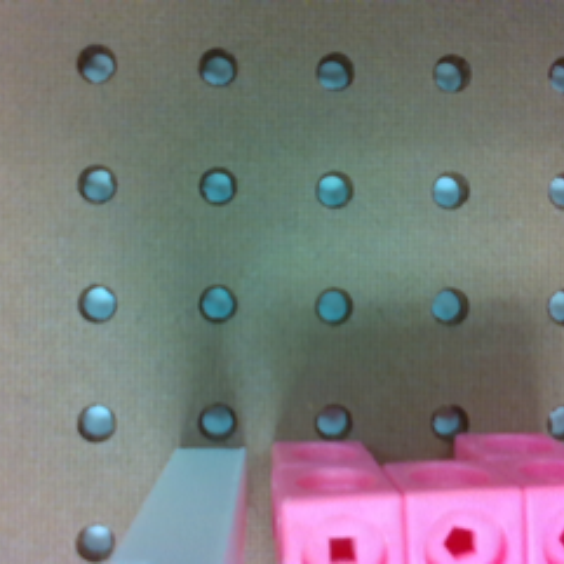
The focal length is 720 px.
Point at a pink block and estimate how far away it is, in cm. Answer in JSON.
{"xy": [464, 511], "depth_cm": 11.8}
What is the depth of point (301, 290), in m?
0.155
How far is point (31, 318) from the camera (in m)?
0.152
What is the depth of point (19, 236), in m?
0.152
